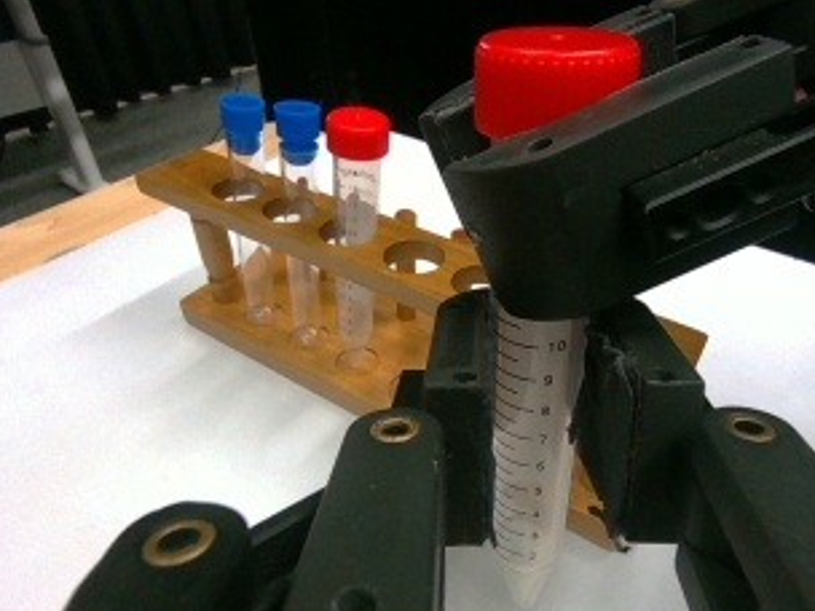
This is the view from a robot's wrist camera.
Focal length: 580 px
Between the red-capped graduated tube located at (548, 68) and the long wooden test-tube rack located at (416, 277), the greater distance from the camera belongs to the long wooden test-tube rack.
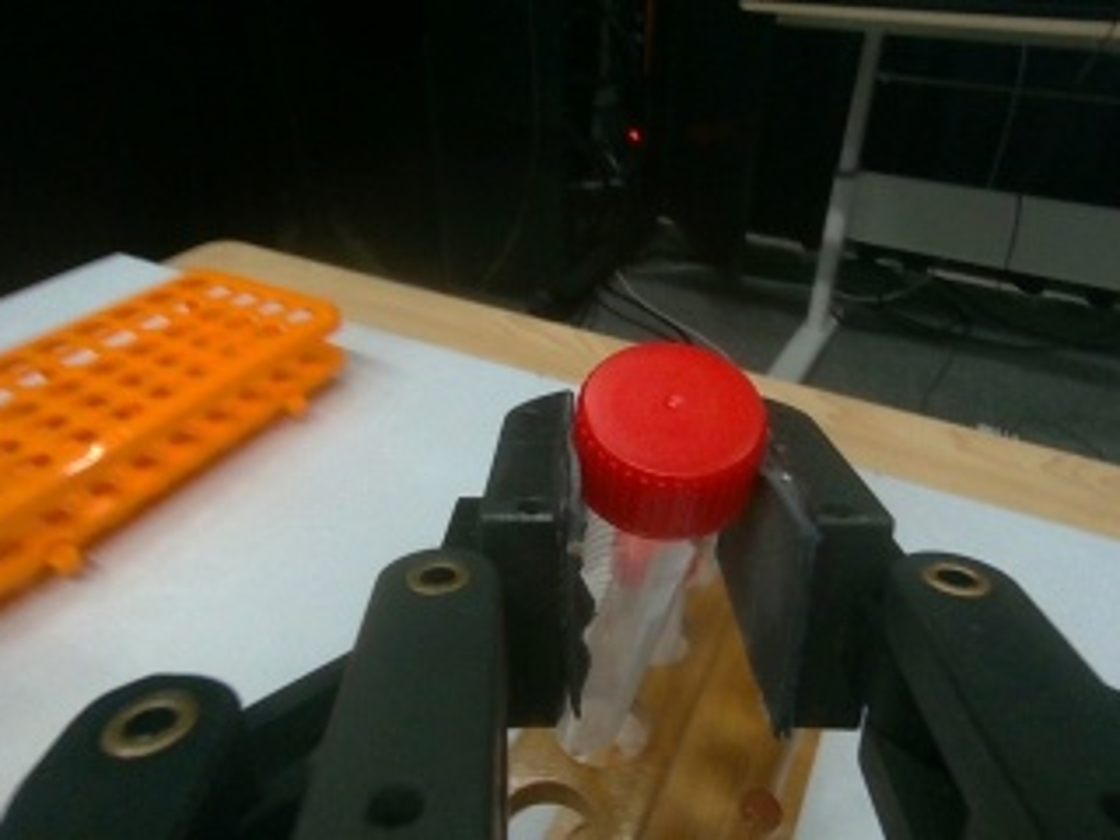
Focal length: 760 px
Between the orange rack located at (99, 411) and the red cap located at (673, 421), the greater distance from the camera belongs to the orange rack.
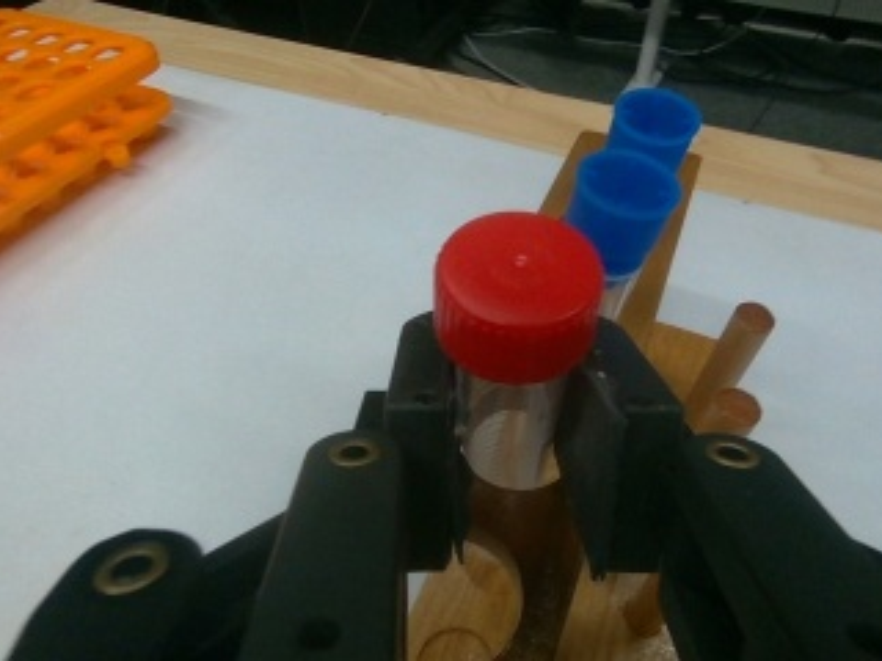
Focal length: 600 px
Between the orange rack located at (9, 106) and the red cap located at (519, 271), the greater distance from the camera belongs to the orange rack.
